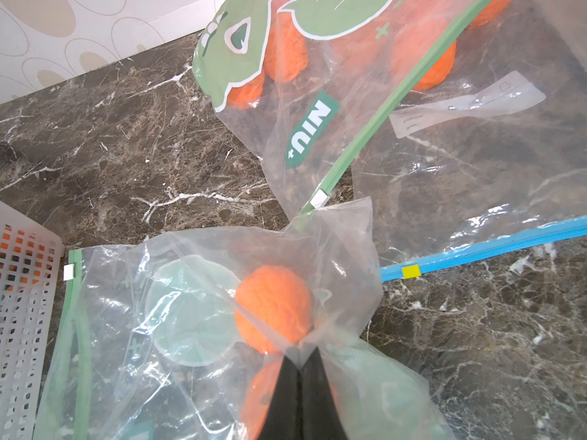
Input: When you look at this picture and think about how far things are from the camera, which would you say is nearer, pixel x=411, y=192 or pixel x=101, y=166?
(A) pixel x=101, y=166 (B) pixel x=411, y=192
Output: (B)
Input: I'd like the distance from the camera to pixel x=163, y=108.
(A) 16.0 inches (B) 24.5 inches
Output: (A)
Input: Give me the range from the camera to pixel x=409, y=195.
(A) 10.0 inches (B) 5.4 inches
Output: (A)
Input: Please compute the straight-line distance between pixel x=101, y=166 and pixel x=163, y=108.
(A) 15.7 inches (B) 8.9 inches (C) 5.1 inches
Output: (C)
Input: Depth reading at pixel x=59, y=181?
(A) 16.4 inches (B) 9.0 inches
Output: (A)
